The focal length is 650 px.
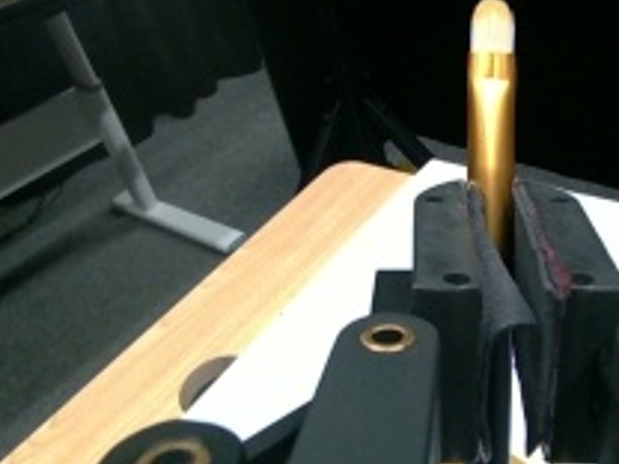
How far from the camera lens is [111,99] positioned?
82.20 inches

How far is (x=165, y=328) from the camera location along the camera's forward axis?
0.493 metres

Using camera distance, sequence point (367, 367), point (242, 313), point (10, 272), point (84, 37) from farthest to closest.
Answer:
1. point (84, 37)
2. point (10, 272)
3. point (242, 313)
4. point (367, 367)

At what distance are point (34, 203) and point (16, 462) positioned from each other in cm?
172.7

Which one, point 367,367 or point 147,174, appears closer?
point 367,367

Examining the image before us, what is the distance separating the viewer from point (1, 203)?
201.8cm

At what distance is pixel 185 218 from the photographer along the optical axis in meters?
1.732

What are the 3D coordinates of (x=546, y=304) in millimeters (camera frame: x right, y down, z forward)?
(30, 9, 78)

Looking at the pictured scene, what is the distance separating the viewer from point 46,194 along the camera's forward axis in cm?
206.0

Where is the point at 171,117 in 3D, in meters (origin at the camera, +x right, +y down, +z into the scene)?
(-0.449, -0.386, 2.269)

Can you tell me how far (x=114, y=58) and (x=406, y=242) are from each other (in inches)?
70.84

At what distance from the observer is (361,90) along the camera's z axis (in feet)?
4.451

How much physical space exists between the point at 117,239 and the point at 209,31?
85.6 cm

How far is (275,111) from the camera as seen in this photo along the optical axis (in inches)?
85.93

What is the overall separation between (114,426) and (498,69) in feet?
1.272

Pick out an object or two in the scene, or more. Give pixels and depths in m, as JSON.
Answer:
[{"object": "gold brush", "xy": [489, 99], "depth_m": 0.108}]

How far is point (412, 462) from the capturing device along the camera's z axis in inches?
2.13

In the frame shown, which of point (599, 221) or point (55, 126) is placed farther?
point (55, 126)
